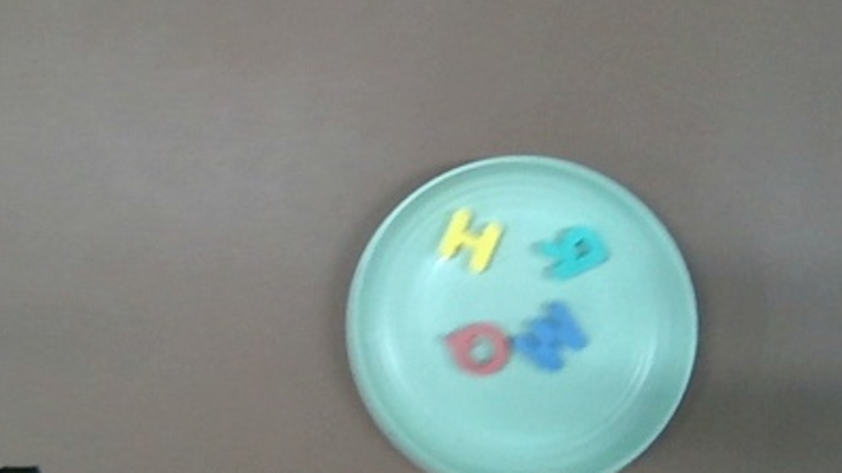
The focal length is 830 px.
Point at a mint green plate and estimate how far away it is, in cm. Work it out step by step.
Location: (548, 390)
Opposite edges: (348, 325), (695, 325)
Span in the image = 695 - 348 = 347 px
Actual span ≈ 20.1 cm
Distance from the camera = focal length × actual span / span in the image = 830 × 20.1 / 347 = 48.1 cm
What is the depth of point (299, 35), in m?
0.532
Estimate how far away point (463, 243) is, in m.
0.506
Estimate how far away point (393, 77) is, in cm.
52.3
